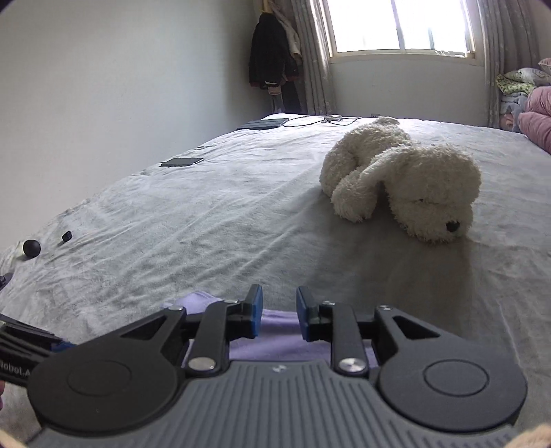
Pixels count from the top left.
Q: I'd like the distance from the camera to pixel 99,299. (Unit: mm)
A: 266
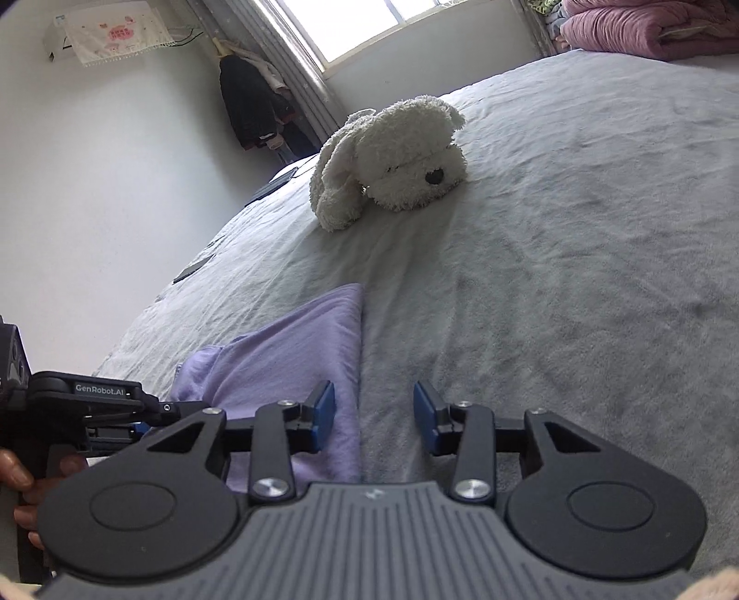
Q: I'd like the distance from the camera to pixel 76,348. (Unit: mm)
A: 1132
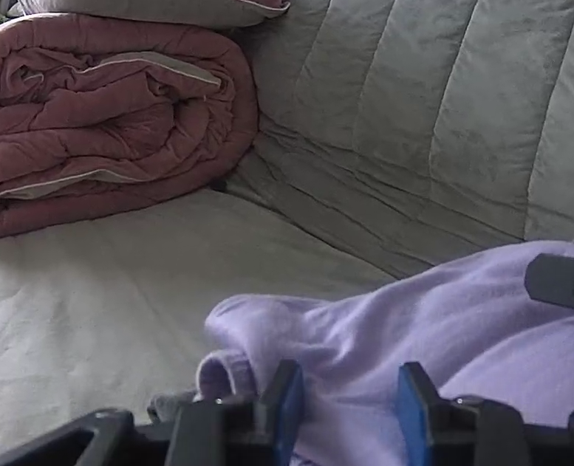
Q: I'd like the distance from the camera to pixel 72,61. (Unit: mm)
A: 767
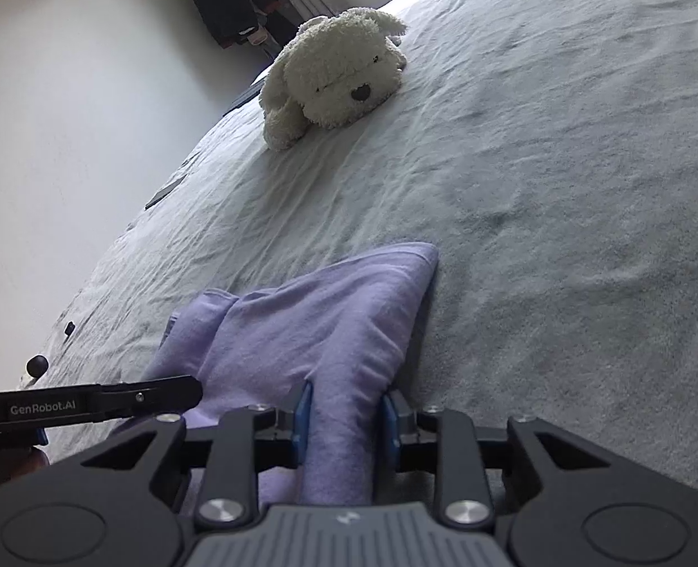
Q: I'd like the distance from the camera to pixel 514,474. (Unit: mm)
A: 75
